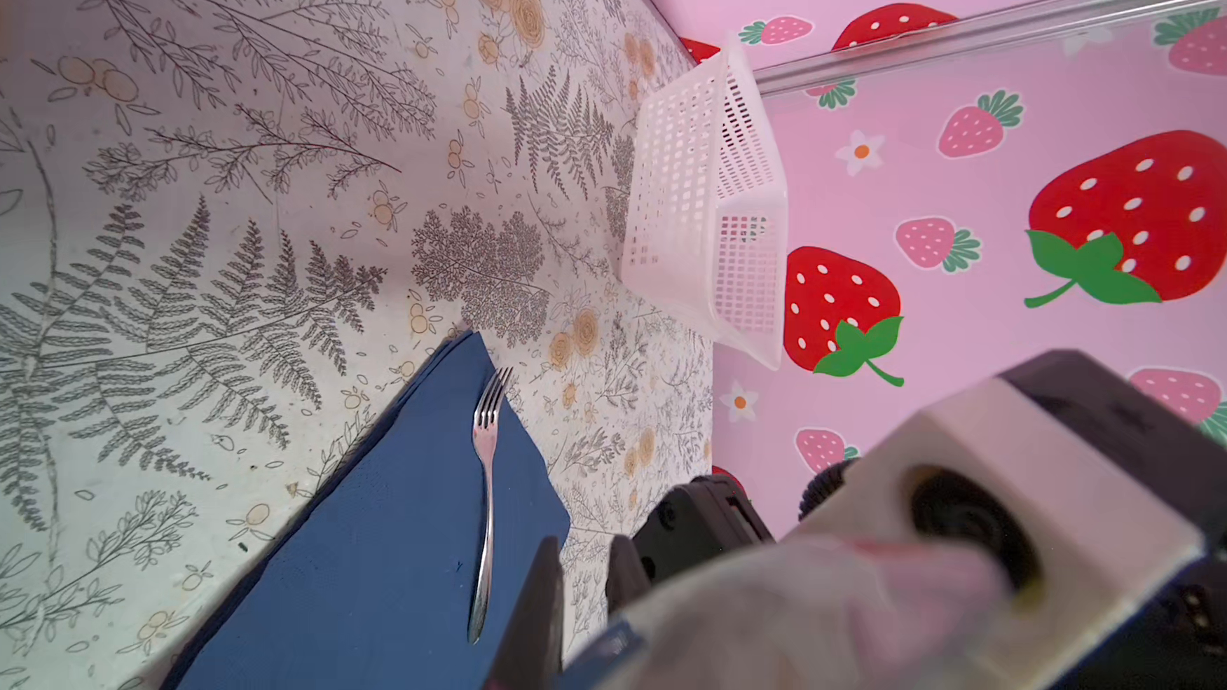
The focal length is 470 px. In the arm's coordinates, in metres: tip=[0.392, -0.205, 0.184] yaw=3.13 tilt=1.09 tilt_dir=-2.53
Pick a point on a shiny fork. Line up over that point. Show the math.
Shiny fork: pixel (488, 408)
Spot straight below the gripper: (213, 448)
Offset right in the picture ≈ 0.150 m
Offset up in the picture ≈ -0.005 m (measured in the arm's xy plane; from this camera angle, the point appears above the landing spot)
Picture right, in the arm's axes = (cos(yaw), sin(yaw)) = (cos(3.13), sin(3.13)) = (-1.000, 0.012)
Picture up, in the arm's axes = (-sin(yaw), cos(yaw)) = (-0.012, -1.000)
Move = offset right * picture right + offset up * picture up = 0.150 * (-1.000, 0.012) + (-0.005) * (-0.012, -1.000) = (-0.150, 0.007) m
Target = tip + move = (0.392, -0.205) + (-0.150, 0.007) = (0.242, -0.198) m
Length of the move = sqrt((-0.150)^2 + 0.007^2) = 0.150 m
Lined up already (within 0.02 m)? 0.150 >= 0.02, so no
